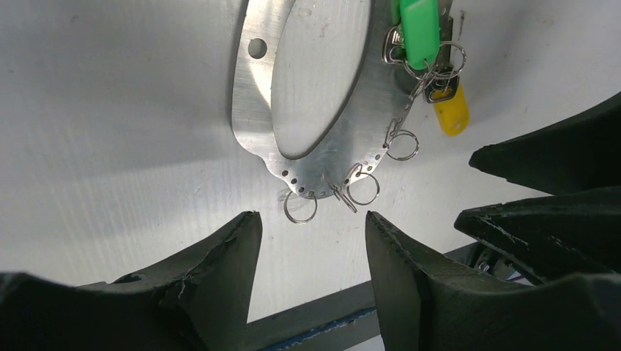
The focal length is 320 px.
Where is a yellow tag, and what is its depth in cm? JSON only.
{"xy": [451, 112], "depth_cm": 23.2}
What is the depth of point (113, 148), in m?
0.15
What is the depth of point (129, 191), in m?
0.16
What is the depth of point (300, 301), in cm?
28.4
